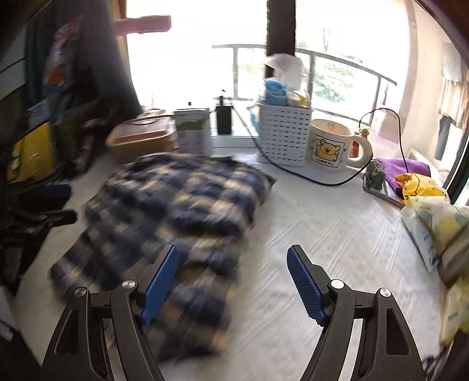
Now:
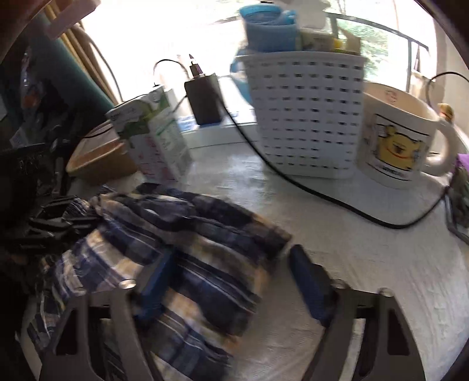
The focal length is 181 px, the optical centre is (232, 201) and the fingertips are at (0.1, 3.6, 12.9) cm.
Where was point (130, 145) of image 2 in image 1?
[179, 135]
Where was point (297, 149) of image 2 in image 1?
[276, 149]
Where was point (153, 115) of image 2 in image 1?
[206, 121]
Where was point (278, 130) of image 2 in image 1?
[269, 139]
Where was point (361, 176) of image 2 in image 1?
[309, 166]
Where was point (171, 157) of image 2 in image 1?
[206, 147]
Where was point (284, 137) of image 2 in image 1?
[271, 143]
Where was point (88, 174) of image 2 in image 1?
[122, 152]
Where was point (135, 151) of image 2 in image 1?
[181, 140]
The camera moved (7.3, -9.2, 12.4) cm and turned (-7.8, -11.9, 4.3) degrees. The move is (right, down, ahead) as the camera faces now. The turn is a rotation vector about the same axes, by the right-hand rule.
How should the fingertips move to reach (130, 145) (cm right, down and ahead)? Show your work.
In image 1: (179, 135)
Lens distortion: too large to triangulate
Estimated depth ≈ 16.7 cm
Right of the camera ≈ -11.0 cm
Down from the camera ≈ -6.1 cm
From the fingertips = (right, down, depth) - fingertips = (-11.0, -6.1, 16.7) - (0.1, 3.6, 12.9) = (-11.1, -9.7, 3.8) cm
Would closing now pinch that exact spot? no
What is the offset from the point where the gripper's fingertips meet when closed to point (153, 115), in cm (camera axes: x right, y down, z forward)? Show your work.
In image 1: (206, 121)
Lens distortion: too large to triangulate
Estimated depth ≈ 14.7 cm
Right of the camera ≈ -7.5 cm
Down from the camera ≈ -8.1 cm
From the fingertips = (right, down, depth) - fingertips = (-7.5, -8.1, 14.7) - (0.1, 3.6, 12.9) = (-7.6, -11.7, 1.8) cm
Would closing now pinch that exact spot? no
